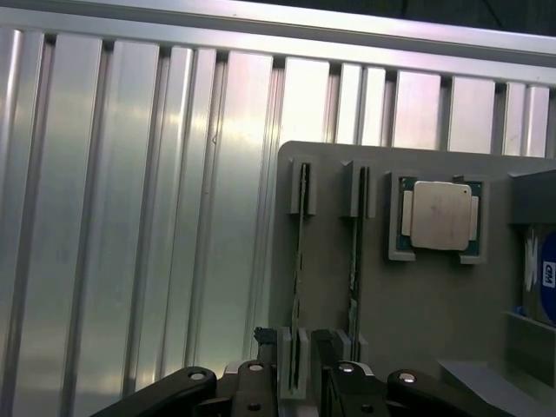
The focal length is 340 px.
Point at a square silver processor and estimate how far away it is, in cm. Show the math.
Location: (437, 217)
Opposite edges: (402, 214), (475, 217)
Apparent span = sqrt((475 - 402)^2 + (217 - 214)^2) = 73 px
True span ≈ 4.7 cm
Depth = focal length * true span / apparent span = 340 * 4.7 / 73 = 21.9 cm
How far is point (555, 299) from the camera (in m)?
0.20
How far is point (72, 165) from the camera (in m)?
0.23
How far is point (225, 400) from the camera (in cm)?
9.7
